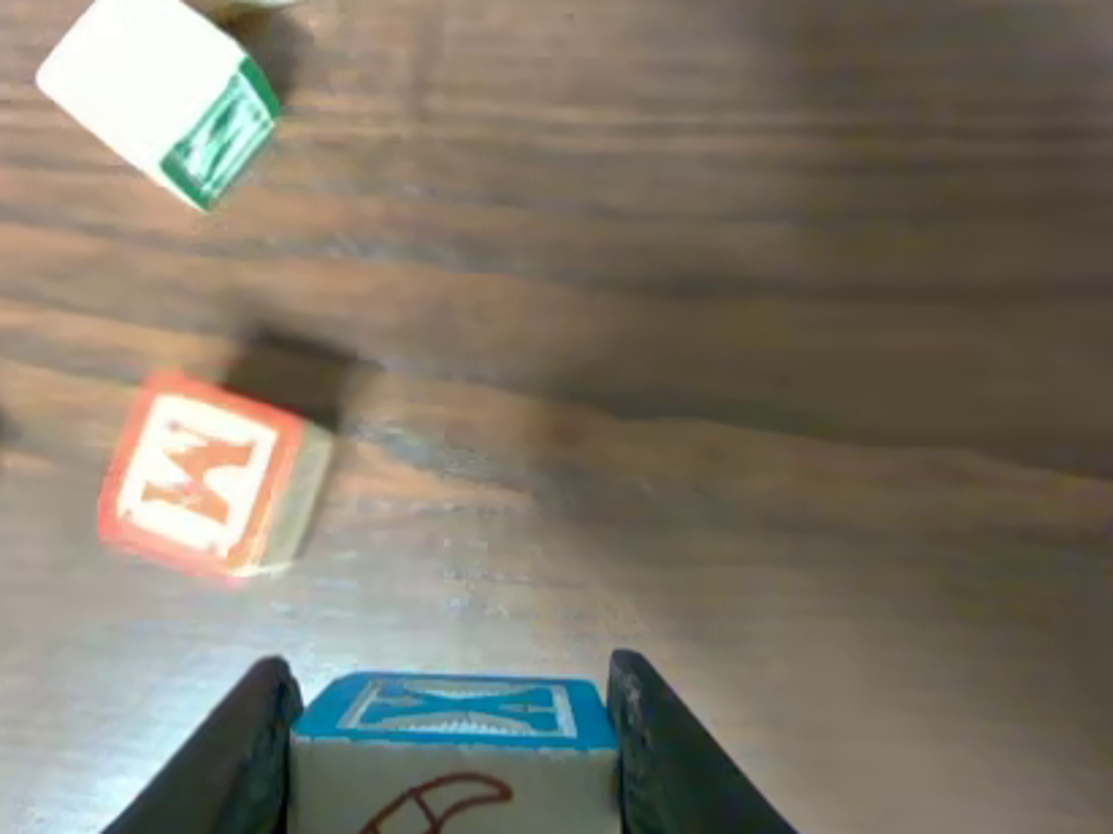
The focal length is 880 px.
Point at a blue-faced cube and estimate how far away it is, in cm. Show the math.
Pixel: (453, 802)
Edges: (293, 786), (616, 786)
Apparent size = 616 − 293 = 323 px
Actual size ≈ 2.8 cm
Depth = focal length × actual size / apparent size = 880 × 2.8 / 323 = 7.6 cm
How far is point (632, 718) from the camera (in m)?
0.08
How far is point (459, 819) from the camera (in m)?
0.07
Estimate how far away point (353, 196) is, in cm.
19.4
